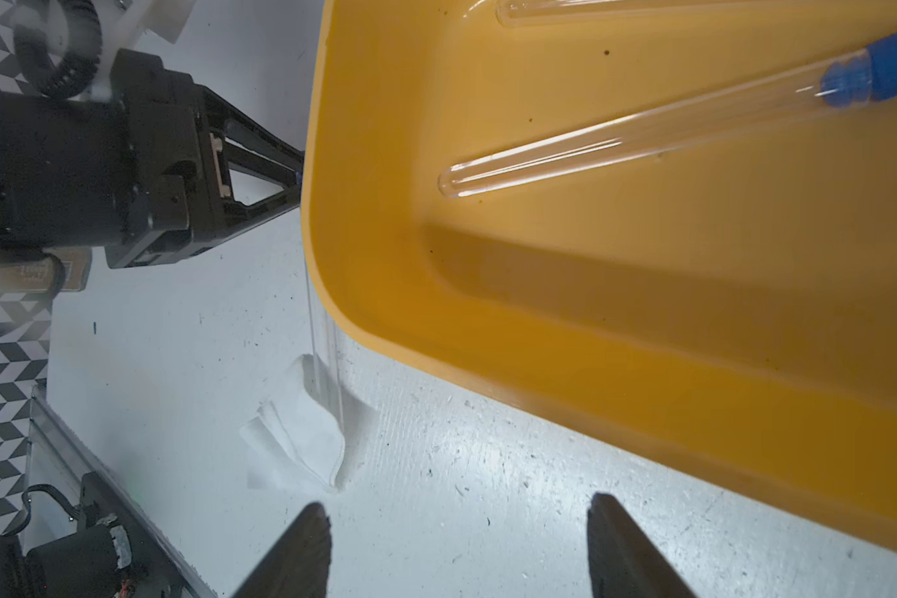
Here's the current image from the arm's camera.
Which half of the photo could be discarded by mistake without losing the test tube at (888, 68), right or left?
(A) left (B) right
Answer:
A
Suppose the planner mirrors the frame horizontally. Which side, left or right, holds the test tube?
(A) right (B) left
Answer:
B
